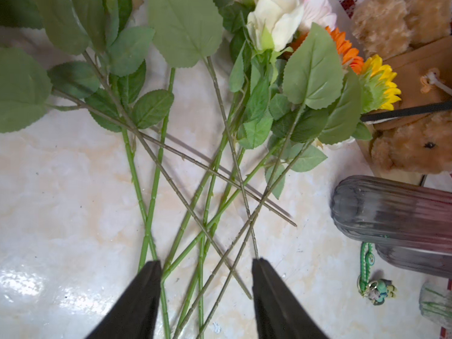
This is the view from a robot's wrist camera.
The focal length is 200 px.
- How much further along its pointing direction must the tool tip go to reach the level of the stem seen at <87, 56>? Roughly is fine.
- ~0.13 m
- The teddy bear is the target. How far do I shift sideways and vertically to align? Roughly is fine.
- 0.29 m right, then 0.12 m up
- Sideways and up-down adjustment to point the claw at the stem seen at <87, 56>? Roughly is fine.
- 0.10 m left, then 0.08 m up
- How far is the teddy bear from me, looking through this camera? Roughly is fine.
- ~0.30 m
